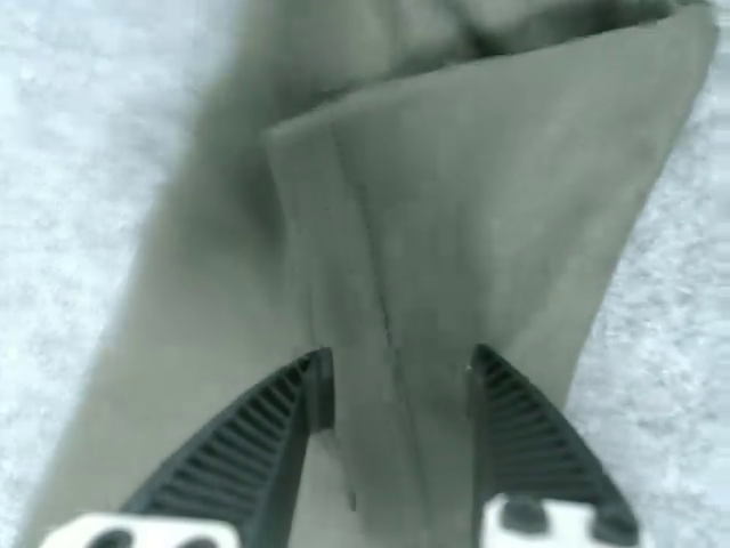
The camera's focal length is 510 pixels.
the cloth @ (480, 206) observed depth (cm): 12.9
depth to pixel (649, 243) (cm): 14.4
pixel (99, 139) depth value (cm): 16.7
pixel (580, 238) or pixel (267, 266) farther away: pixel (267, 266)
